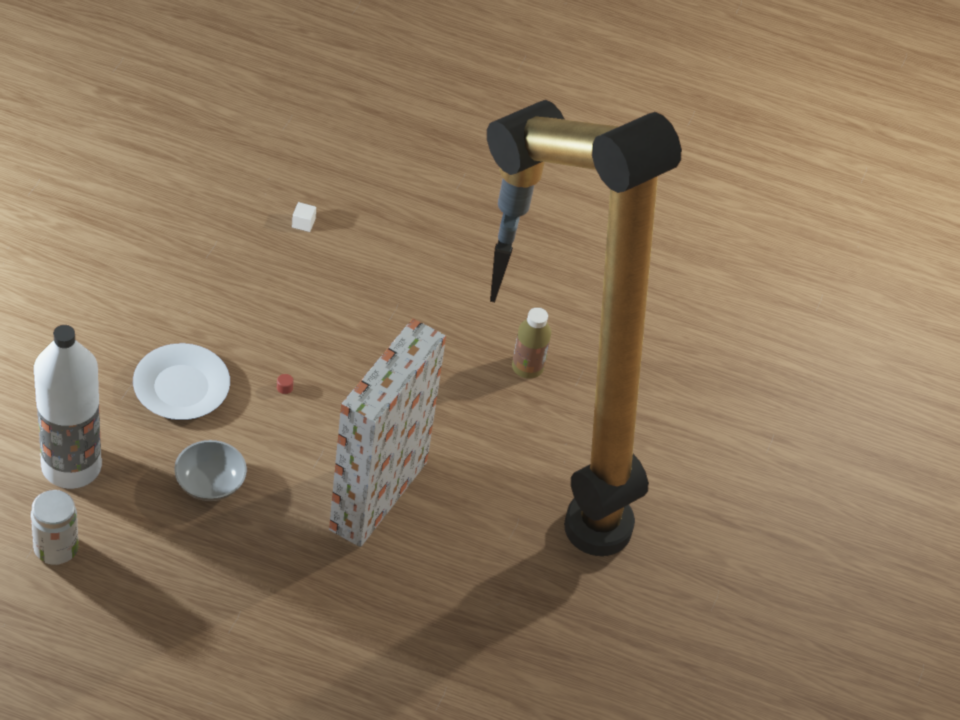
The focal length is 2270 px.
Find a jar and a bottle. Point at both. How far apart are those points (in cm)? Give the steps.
Jar: pixel (54, 527), depth: about 320.0 cm
Bottle: pixel (68, 411), depth: about 321.4 cm
Offset in the image plane: about 16.4 cm
Depth offset = 321.4 - 320.0 = 1.4 cm
Distance = sqrt(offset in the image plane^2 + depth offset^2) = sqrt(16.4^2 + 1.4^2) = 16.5 cm
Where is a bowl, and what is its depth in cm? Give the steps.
Pixel: (210, 470)
Opposite edges: (175, 470), (245, 470)
Size in the image = 245 - 175 = 70 px
Real size: about 10.4 cm
Depth = focal length * real size / size in the image = 2270 * 10.4 / 70 = 337.3 cm
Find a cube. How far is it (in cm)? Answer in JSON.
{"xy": [304, 217], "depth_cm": 370.3}
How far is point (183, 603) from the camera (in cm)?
325.8
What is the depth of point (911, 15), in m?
4.217
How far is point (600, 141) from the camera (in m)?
2.874
